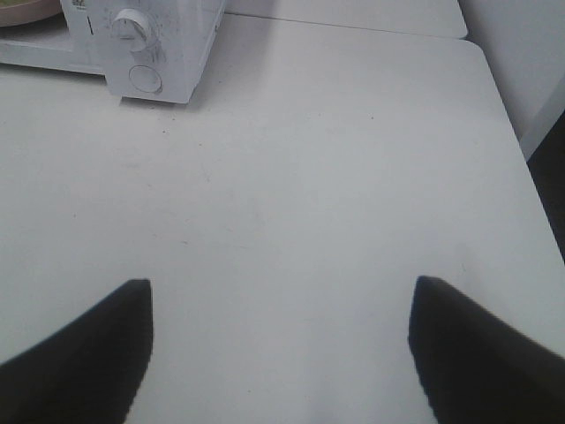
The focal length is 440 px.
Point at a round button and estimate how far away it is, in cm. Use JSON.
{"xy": [144, 77], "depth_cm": 49.0}
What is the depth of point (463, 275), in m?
0.403
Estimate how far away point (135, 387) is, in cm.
10.7
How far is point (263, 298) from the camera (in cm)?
37.6
